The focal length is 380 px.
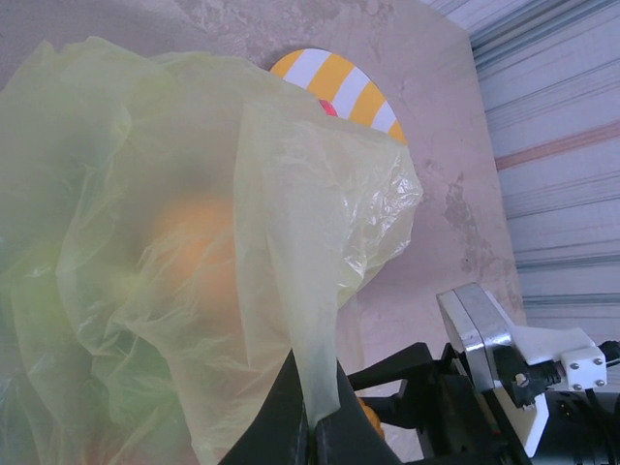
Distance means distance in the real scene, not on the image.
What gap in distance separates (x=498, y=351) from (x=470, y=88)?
0.691 meters

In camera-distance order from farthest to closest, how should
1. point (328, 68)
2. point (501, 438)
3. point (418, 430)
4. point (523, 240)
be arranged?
point (523, 240)
point (328, 68)
point (418, 430)
point (501, 438)

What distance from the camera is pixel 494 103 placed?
2.627ft

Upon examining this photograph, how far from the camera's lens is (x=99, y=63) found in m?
0.277

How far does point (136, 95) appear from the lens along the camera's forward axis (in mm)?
289

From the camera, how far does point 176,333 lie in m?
0.252

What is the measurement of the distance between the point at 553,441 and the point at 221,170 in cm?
27.1

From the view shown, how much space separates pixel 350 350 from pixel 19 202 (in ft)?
1.036

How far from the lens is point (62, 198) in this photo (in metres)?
0.248

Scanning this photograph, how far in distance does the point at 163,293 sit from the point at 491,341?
20.4cm

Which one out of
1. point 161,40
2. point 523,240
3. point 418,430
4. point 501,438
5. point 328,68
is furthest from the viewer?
point 523,240

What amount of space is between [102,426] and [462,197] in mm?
583

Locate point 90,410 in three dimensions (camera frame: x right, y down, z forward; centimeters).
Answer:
(-13.5, 11.3, 23.4)

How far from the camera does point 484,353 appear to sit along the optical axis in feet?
0.574

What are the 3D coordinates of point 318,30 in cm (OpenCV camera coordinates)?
(1.5, -24.2, 45.6)

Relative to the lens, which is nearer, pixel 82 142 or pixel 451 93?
pixel 82 142

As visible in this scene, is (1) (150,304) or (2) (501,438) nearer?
(2) (501,438)

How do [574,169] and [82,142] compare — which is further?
[574,169]

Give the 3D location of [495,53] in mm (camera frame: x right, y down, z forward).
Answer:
(398, -371, 786)

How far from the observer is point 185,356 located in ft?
0.808

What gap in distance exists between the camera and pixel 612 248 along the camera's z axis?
2.191ft

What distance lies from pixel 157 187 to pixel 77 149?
0.057 m

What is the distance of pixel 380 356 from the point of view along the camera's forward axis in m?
0.428
